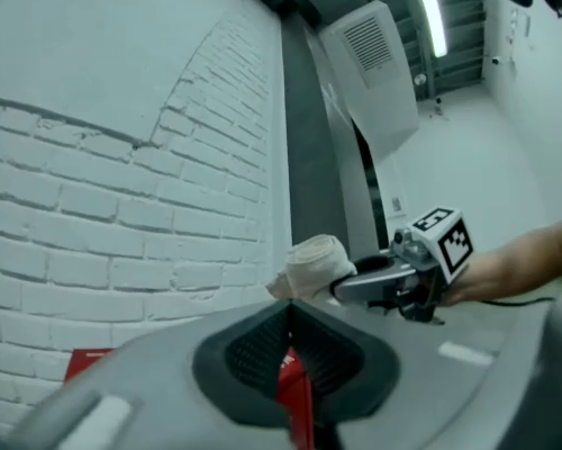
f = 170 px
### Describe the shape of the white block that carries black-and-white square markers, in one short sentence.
It is shaped like a cube.

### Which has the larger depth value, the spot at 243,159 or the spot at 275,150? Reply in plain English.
The spot at 275,150 is further.

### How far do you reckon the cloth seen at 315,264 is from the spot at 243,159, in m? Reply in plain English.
I'd say 0.456m.

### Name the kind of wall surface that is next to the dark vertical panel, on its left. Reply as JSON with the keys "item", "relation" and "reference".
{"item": "white brick wall", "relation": "next to", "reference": "dark vertical panel"}

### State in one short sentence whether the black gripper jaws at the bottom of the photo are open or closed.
The gripper looks closed or nearly closed, with its jaw tips together.

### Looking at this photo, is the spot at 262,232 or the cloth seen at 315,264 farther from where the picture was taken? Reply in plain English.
The spot at 262,232, it's more distant.

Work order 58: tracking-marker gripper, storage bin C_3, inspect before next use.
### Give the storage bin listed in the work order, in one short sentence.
The storage bin listed is C_3.

